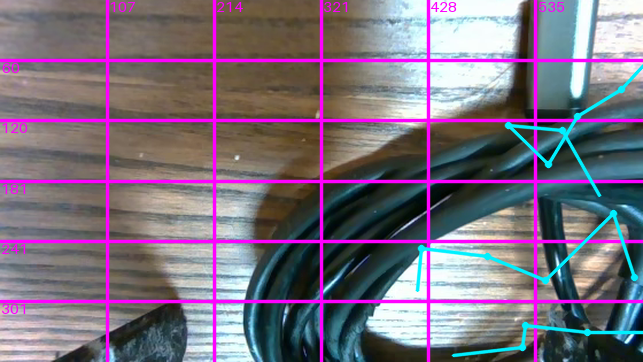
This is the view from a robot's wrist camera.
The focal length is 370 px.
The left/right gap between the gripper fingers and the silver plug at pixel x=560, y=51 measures 37 millimetres right.
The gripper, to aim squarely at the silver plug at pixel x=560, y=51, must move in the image up.
